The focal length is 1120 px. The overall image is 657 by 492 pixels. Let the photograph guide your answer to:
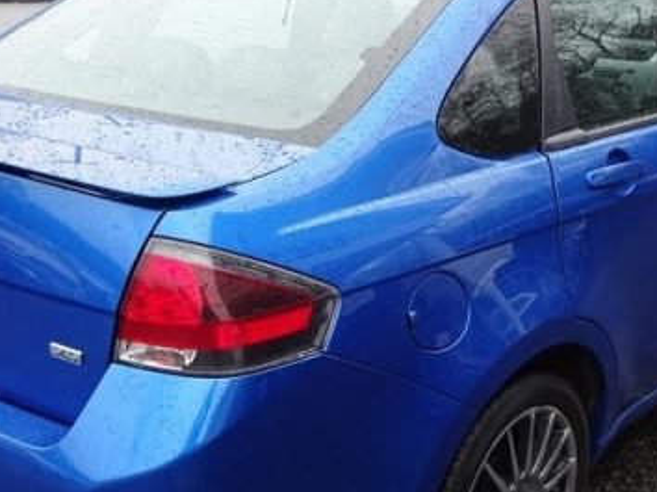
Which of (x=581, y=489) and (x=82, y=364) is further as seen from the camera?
(x=581, y=489)

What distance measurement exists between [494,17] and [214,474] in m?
1.35

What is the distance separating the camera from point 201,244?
2054 mm

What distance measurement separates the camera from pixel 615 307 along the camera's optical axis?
2891 mm

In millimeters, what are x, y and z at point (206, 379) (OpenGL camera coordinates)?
(-222, -245, -2034)

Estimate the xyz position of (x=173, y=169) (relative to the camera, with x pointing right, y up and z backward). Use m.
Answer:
(-0.31, 0.15, -2.24)

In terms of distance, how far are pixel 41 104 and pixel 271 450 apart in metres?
1.17

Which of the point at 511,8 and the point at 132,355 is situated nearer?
the point at 132,355

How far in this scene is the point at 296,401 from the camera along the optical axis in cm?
209

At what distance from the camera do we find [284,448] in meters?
2.09

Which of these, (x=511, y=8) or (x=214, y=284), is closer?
(x=214, y=284)

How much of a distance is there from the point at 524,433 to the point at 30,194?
1285 millimetres

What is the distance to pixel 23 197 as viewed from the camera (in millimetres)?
2225

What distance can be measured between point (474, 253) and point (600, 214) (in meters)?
0.53

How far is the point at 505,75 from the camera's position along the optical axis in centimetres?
271

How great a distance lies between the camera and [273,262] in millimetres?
2083

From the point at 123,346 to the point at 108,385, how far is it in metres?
0.08

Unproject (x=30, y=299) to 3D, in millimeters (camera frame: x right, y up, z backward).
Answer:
(-592, -108, -2212)

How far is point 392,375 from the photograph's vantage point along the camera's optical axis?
7.35ft

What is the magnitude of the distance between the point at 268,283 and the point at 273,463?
34cm

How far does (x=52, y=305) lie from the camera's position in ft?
7.14
